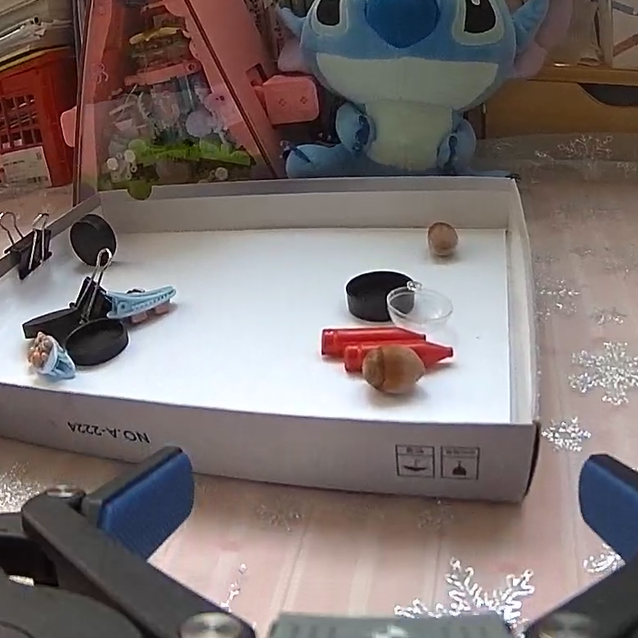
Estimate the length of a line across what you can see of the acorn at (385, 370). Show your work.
Physical size ≈ 2.4 cm
Endpoints: (362, 370), (424, 370)
Apparent size = 424 - 362 = 62 px
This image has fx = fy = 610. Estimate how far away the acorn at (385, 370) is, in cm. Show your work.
Depth = focal length · physical size / apparent size = 610 · 2.4 / 62 = 23.6 cm
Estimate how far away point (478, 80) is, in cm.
38.7
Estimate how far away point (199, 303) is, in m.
0.321
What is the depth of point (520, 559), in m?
0.176
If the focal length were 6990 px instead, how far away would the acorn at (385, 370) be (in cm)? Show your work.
Depth = focal length · physical size / apparent size = 6990 · 2.4 / 62 = 270.6 cm
